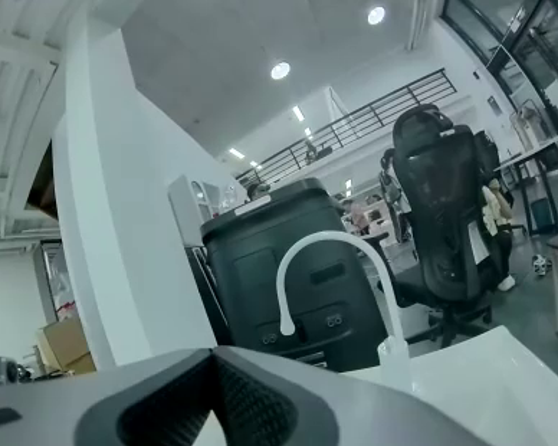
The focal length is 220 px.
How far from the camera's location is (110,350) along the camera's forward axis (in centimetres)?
89.2

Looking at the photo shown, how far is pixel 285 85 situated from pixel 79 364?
643.9cm

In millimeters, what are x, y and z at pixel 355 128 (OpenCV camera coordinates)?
(2010, -2354, 5495)

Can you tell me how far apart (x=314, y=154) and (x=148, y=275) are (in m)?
5.752

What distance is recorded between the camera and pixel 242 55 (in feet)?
13.535

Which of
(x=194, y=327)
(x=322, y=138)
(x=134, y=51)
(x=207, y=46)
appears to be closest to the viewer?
(x=194, y=327)

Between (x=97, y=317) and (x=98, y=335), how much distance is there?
11.9 centimetres

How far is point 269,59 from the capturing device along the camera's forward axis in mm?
4489

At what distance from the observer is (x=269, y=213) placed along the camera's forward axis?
76.9 centimetres

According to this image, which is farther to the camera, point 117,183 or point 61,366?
point 61,366

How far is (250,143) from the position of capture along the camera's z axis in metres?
6.050

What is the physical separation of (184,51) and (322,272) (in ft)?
16.035

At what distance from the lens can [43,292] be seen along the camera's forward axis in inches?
49.70

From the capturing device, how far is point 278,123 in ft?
19.790

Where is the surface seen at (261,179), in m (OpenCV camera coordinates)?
(-0.451, -1.168, 5.794)

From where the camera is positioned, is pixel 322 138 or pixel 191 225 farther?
pixel 322 138

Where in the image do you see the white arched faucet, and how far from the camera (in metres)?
[381,274], 0.372 metres

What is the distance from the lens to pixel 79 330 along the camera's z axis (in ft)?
2.920
